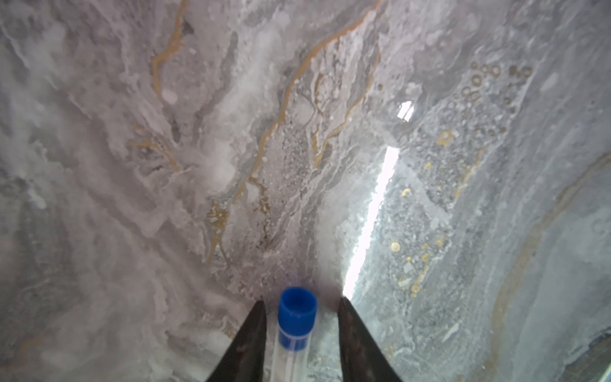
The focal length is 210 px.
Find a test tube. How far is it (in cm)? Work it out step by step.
Pixel: (298, 300)
Endpoints: (276, 333), (310, 337)
Span in the image = sqrt((310 - 276)^2 + (337 - 333)^2) = 34 px
Actual span: about 1.4 cm
Distance from the camera = focal length * actual span / span in the image = 210 * 1.4 / 34 = 8.6 cm
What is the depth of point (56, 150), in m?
0.077
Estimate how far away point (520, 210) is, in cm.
9.2
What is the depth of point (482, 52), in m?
0.077
